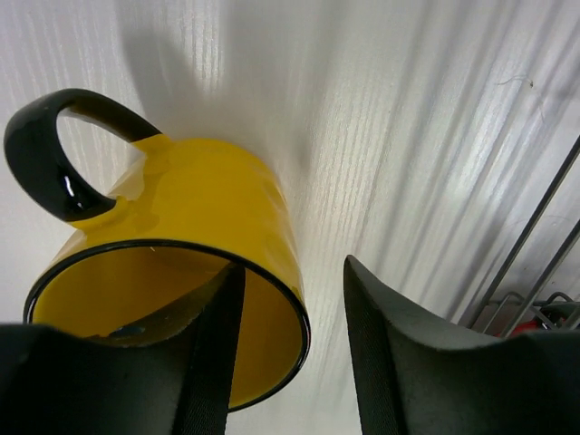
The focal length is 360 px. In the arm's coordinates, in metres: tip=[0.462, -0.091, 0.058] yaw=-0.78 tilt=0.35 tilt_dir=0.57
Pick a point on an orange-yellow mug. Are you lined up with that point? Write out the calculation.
Orange-yellow mug: at (199, 199)
Spot straight below the gripper: (291, 263)
Offset right in the picture: about -0.029 m
Offset up in the picture: about 0.041 m
Picture right, in the arm's axes = (cos(yaw), sin(yaw)) = (cos(-0.78), sin(-0.78)) = (0.711, -0.703)
Picture up, in the arm's axes = (-sin(yaw), cos(yaw)) = (0.703, 0.711)
Move = offset right * picture right + offset up * picture up = -0.029 * (0.711, -0.703) + 0.041 * (0.703, 0.711) = (0.008, 0.050) m
Target = tip + move = (0.462, -0.091) + (0.008, 0.050) = (0.470, -0.041) m
Length of the move = sqrt(0.008^2 + 0.050^2) = 0.051 m
Lined up (within 0.02 m)? 0.051 >= 0.02, so no
